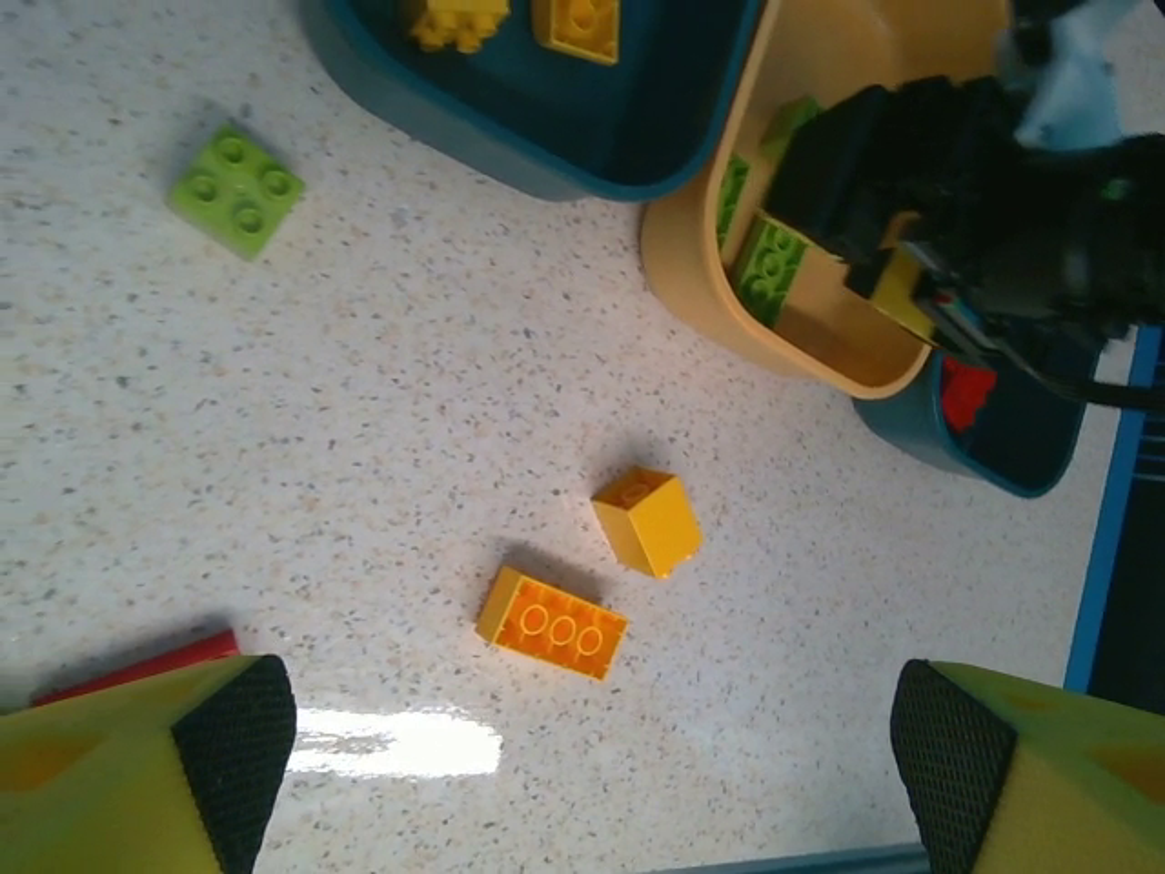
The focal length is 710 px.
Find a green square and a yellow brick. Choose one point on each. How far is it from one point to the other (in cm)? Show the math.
Green square: at (237, 192), depth ≈ 23.5 cm
Yellow brick: at (645, 510), depth ≈ 32.0 cm
Offset across the image ≈ 18.4 cm
Depth offset = 32.0 - 23.5 = 8.5 cm
Straight-line distance = √(offset across the image² + depth offset²) = √(18.4² + 8.5²) = 20.3 cm
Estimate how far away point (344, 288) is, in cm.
27.5
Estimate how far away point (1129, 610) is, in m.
0.639
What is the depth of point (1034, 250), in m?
0.225
